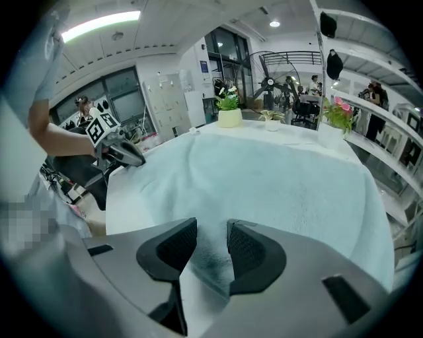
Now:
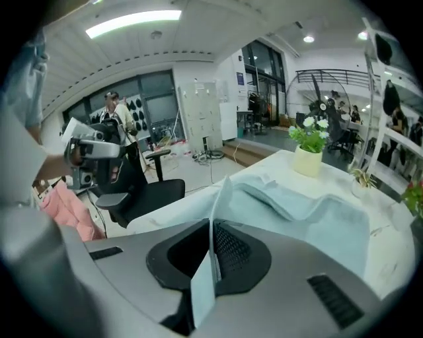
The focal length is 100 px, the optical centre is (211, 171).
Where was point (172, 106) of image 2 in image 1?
[138, 102]
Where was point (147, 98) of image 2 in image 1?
[113, 97]
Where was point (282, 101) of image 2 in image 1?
[249, 85]
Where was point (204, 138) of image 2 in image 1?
[174, 128]
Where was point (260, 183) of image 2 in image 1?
[189, 135]
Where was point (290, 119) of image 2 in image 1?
[258, 100]
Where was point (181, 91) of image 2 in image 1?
[145, 86]
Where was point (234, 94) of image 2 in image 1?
[199, 82]
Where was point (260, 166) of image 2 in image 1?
[197, 129]
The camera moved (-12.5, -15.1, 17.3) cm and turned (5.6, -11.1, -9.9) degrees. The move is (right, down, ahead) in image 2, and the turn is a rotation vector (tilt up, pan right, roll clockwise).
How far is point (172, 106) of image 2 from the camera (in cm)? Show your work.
Same point in image 1: (138, 102)
Lens distortion: too large to triangulate
Depth by eye: about 245.8 cm
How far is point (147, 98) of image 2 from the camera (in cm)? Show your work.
Same point in image 1: (113, 97)
Lens distortion: too large to triangulate
Depth by eye: about 208.5 cm
